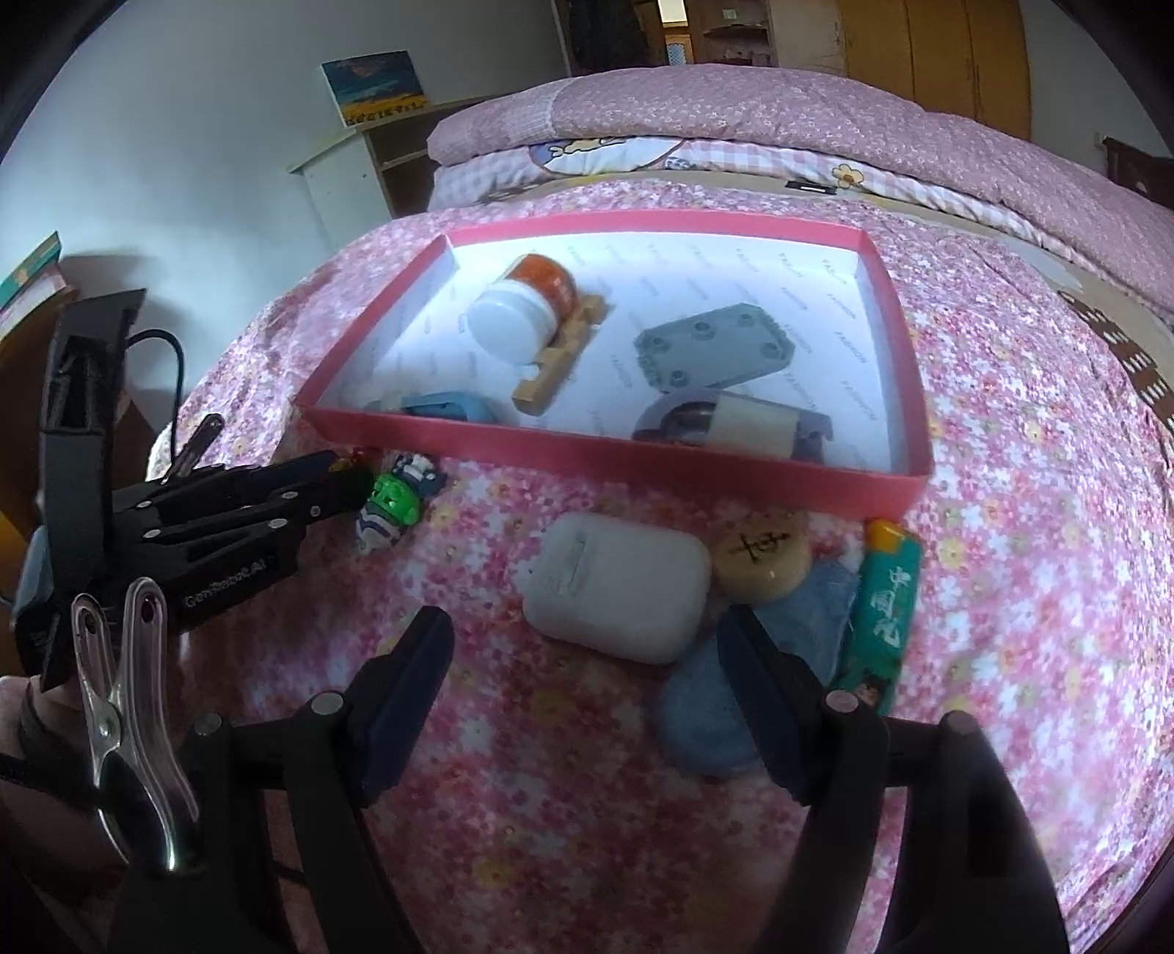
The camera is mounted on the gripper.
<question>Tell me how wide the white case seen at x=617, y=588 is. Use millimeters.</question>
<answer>It's about 52 mm across.</answer>
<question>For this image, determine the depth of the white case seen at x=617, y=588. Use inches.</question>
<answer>I'd say 5.1 in.</answer>
